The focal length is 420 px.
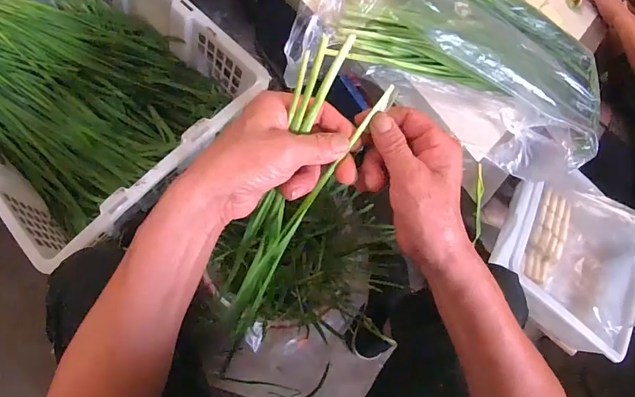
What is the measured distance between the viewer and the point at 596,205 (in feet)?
2.048

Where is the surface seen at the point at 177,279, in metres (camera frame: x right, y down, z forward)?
(-0.098, 0.060, 0.284)

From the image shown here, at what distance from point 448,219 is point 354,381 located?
2.147 ft

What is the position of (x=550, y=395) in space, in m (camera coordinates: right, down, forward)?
(0.203, 0.182, 0.300)

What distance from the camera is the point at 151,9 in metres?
0.517

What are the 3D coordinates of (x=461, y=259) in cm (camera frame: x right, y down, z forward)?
(10.8, 4.8, 30.3)

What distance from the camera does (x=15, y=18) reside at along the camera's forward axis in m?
0.425

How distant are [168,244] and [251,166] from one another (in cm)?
7.8

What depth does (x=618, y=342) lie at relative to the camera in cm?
59.4

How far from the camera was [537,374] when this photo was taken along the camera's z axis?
0.302 meters

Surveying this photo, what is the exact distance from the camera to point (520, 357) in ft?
0.998

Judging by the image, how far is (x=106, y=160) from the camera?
0.483 meters

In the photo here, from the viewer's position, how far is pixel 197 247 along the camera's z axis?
28.8cm

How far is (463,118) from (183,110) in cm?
35.8

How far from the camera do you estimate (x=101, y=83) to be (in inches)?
18.85
